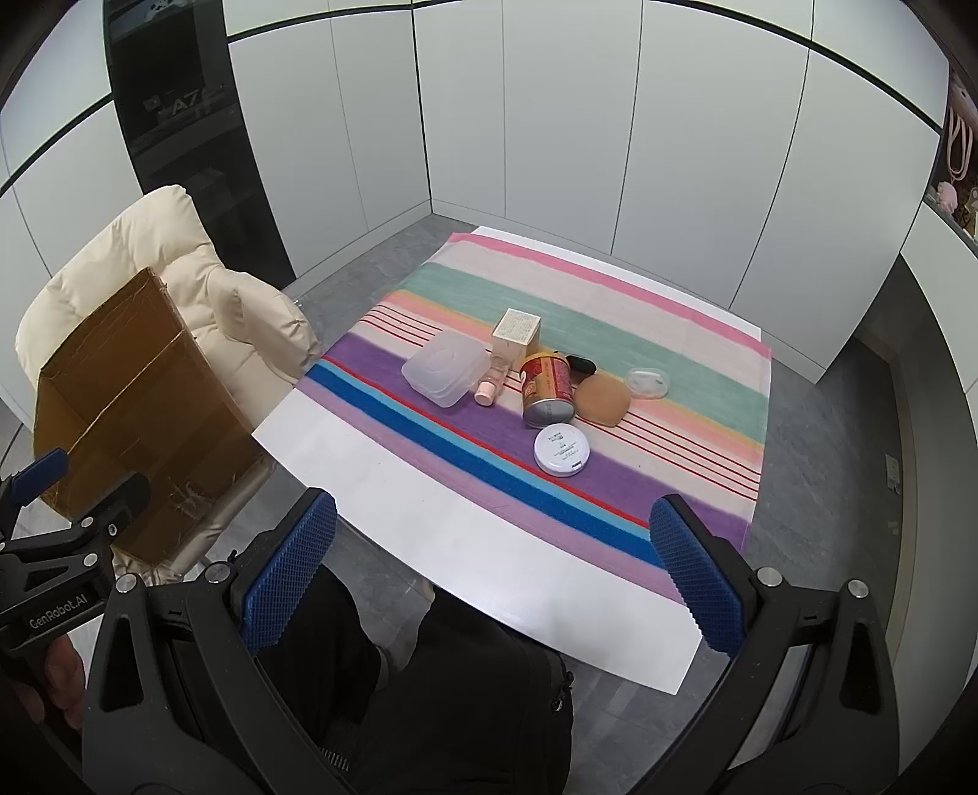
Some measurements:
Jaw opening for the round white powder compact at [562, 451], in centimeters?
5.7 cm
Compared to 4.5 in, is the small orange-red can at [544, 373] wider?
No
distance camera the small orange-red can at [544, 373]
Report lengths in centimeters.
38.1 cm
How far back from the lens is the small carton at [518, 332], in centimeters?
42.2 cm
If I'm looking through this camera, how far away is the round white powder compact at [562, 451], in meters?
0.367 m
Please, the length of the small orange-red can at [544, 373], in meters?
0.075 m
